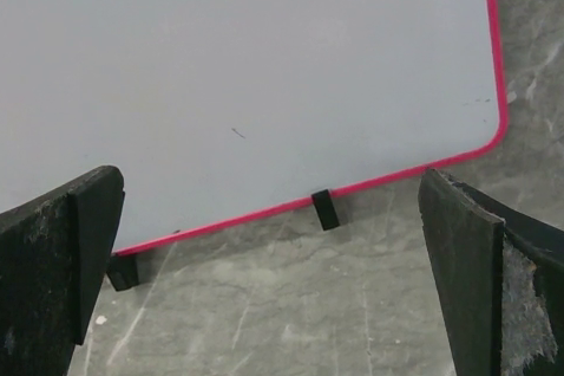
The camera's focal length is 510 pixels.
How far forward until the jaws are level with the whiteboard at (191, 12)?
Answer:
0.169 m.
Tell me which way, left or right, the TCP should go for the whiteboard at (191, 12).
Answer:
Left.
